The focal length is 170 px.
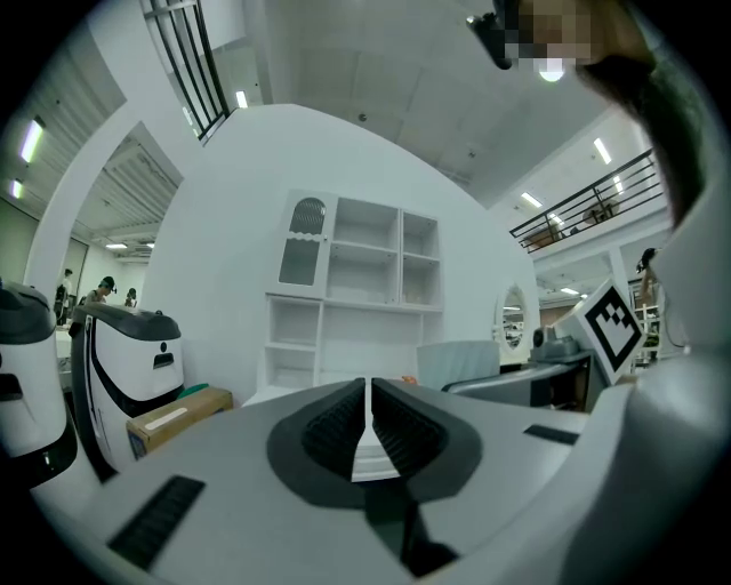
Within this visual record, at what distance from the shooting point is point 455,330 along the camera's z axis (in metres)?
1.23

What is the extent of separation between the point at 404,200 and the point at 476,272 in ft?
2.95

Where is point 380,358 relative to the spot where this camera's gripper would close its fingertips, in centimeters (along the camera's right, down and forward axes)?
(8.8, 37.6, 97.4)

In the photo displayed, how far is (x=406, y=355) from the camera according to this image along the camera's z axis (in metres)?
1.12

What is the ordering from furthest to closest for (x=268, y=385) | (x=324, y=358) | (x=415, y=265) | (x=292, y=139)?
(x=292, y=139), (x=415, y=265), (x=324, y=358), (x=268, y=385)

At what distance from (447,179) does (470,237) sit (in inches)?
27.67

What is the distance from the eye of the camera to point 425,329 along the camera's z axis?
1.14m

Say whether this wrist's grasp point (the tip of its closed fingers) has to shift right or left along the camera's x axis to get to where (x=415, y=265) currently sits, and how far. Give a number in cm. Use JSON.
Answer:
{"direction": "right", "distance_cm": 31.8}

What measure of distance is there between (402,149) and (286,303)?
1910 millimetres

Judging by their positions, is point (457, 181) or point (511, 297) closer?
point (511, 297)

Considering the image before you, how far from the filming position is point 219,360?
85.1 centimetres

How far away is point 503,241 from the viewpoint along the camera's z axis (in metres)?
1.57

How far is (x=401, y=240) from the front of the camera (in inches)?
39.24

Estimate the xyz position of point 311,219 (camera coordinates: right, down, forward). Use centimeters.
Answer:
(-30.7, -40.7, 89.4)

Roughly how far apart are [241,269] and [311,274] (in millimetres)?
573

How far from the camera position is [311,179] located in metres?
1.21

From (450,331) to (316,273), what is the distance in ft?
3.42

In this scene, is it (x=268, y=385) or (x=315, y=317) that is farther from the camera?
(x=315, y=317)

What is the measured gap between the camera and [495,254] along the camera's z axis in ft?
4.90

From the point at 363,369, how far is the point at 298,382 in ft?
1.34

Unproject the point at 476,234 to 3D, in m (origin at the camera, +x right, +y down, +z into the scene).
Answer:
(1.086, -0.571, 1.478)

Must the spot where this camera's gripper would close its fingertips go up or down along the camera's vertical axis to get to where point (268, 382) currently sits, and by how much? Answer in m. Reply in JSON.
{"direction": "down", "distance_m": 0.430}

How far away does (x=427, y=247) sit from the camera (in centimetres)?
117.7

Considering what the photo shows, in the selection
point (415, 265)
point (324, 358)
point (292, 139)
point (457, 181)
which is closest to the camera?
point (324, 358)

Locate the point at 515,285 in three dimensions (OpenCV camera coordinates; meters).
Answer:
(1.476, -0.076, 1.390)

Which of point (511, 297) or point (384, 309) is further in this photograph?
point (511, 297)

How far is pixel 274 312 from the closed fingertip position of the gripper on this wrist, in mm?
914
